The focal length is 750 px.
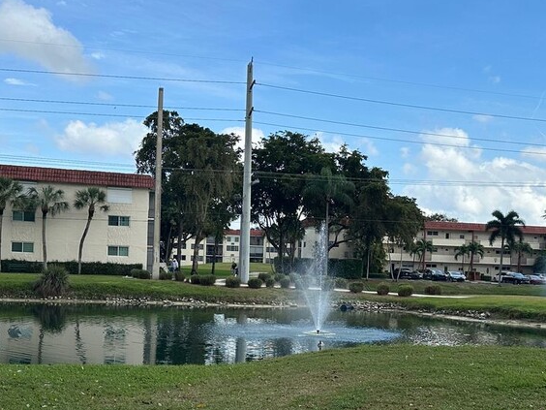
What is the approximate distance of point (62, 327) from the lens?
30.2 m

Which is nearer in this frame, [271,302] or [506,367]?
[506,367]

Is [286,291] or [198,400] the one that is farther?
[286,291]

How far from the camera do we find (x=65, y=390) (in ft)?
38.6

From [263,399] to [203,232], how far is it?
6762 cm

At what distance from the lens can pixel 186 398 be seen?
11171 mm

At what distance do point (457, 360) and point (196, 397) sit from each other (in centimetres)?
626

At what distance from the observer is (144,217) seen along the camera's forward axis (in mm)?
69728

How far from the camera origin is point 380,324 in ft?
117

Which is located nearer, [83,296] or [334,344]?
[334,344]

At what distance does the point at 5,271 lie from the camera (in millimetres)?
64773

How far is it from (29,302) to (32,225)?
87.1ft

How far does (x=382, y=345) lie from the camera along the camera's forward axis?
21089 mm

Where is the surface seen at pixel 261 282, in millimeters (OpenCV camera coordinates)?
(-787, 5622, 53881)

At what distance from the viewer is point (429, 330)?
3346 cm

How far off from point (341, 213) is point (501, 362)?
6147 centimetres

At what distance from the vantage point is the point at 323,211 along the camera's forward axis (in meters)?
74.7

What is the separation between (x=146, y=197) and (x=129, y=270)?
740 cm

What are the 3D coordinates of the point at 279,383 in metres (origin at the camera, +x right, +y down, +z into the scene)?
(0.11, 3.00, 12.39)

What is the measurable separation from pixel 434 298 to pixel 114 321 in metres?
25.7

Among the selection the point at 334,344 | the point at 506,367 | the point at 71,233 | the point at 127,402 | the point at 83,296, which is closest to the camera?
the point at 127,402

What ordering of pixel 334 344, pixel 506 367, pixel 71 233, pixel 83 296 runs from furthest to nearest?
pixel 71 233 > pixel 83 296 > pixel 334 344 > pixel 506 367

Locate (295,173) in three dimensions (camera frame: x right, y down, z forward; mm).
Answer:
(2401, -3219, 78227)
